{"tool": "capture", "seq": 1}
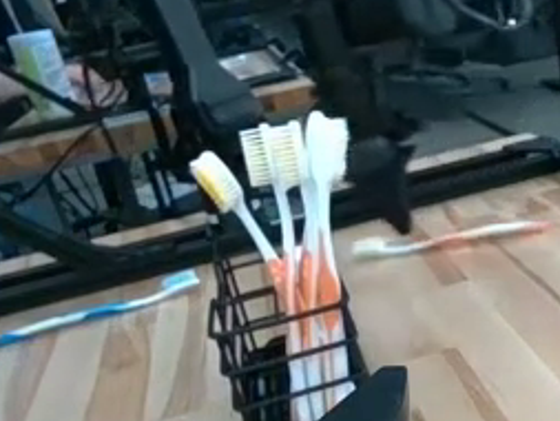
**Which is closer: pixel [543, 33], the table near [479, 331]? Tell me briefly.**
The table near [479, 331], it seems.

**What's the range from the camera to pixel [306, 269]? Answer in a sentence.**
I'd estimate 38.3 cm.

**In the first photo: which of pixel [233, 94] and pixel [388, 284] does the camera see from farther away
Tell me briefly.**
pixel [233, 94]

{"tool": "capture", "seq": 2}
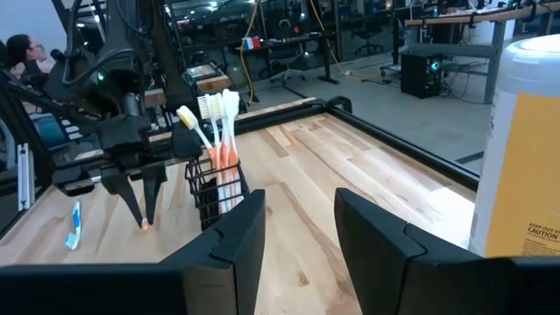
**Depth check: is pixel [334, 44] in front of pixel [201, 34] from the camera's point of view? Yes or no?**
No

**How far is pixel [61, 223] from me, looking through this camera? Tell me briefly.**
Looks like 50.0 cm.

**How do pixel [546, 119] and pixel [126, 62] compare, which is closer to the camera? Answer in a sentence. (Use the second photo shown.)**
The nearer one is pixel [546, 119].

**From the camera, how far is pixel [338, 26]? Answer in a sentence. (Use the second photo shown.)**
It's 453.0 cm away.

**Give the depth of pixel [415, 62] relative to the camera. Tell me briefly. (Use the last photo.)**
Around 313.5 cm.

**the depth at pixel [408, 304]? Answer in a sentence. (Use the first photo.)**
Pixel [408, 304] sits about 56.7 cm away.

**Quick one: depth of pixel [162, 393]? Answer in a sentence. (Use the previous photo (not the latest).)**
I'd estimate 53.7 cm.

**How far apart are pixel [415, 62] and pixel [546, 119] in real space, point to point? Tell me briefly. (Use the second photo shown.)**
About 338.5 cm.

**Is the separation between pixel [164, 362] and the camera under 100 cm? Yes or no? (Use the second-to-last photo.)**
Yes

